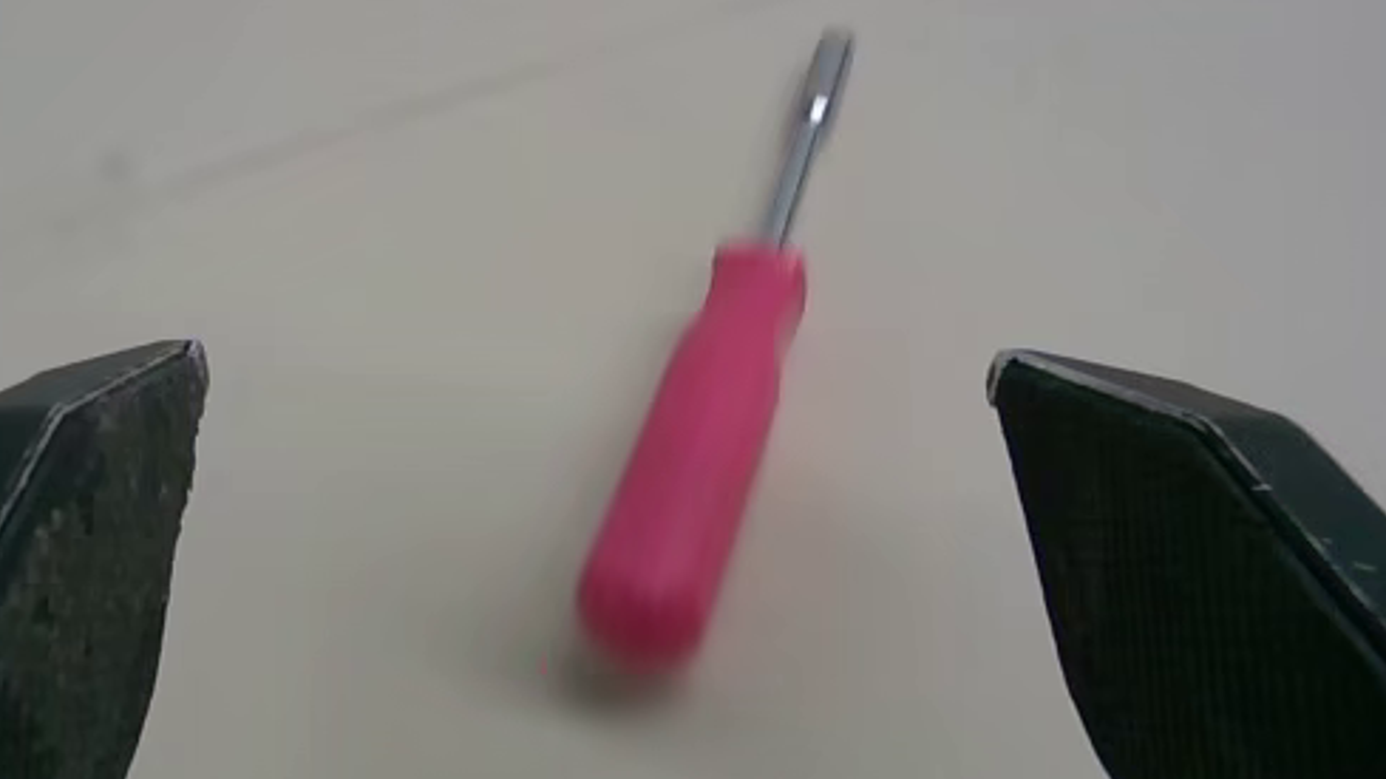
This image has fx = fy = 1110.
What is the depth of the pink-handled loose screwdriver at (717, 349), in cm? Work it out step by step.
Real size ≈ 1.9 cm
Edge pixels: (680, 337), (782, 371)
Apparent size = √((782 - 680)² + (371 - 337)²) = 108 px
Depth = focal length × real size / apparent size = 1110 × 1.9 / 108 = 19.5 cm
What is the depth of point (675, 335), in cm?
21.4
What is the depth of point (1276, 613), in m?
0.063
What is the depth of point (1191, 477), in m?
0.070
